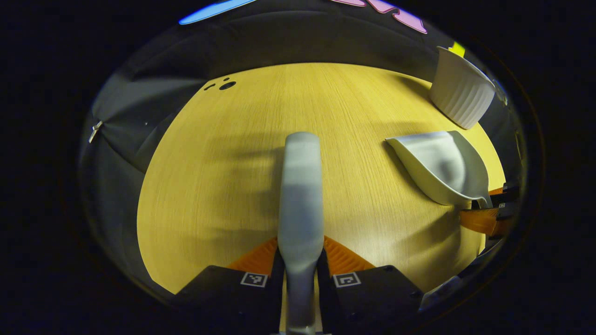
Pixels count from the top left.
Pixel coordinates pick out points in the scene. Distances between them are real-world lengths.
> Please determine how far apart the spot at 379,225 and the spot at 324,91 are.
30.2 cm
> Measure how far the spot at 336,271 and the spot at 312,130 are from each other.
20.8 cm
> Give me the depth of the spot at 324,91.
28.0 cm
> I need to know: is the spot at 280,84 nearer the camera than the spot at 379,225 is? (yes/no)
no
